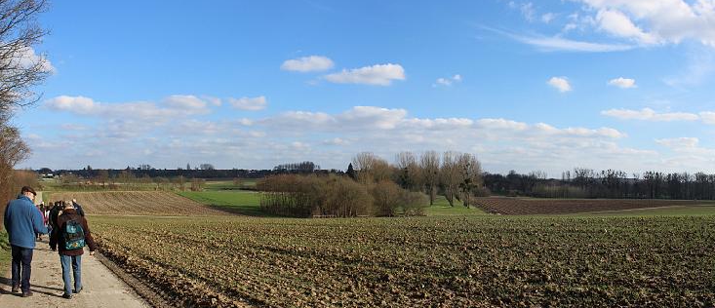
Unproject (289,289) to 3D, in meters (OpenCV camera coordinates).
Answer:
(-1.48, 2.94, 12.71)

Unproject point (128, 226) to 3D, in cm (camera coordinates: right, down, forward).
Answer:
(-1546, 490, 3961)

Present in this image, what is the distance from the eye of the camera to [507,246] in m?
22.6

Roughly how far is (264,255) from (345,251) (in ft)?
9.76

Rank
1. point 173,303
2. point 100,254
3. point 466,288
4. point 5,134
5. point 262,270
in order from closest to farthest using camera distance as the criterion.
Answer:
point 173,303 < point 466,288 < point 262,270 < point 100,254 < point 5,134

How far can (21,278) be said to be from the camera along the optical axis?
37.1 ft

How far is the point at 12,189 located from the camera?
3267 centimetres

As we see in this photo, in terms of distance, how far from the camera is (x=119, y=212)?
76380 mm

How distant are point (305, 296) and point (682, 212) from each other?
6145 centimetres

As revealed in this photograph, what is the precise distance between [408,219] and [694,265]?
1480 inches

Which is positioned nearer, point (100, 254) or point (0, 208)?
point (100, 254)

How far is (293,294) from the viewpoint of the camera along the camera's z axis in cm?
1195

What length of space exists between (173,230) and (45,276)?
21153 millimetres

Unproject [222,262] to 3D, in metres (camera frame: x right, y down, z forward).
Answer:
(-4.08, 3.29, 17.81)

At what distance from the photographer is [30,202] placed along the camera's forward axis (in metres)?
11.5

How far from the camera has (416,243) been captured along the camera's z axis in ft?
80.8

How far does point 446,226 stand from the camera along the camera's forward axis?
3604 centimetres

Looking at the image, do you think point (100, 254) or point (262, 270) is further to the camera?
point (100, 254)

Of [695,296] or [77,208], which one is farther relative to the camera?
[77,208]

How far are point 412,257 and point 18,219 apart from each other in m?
11.8

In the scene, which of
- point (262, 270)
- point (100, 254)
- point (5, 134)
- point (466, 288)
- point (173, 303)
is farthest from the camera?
point (5, 134)

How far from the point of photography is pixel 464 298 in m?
12.2

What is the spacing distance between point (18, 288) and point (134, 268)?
4.38 metres
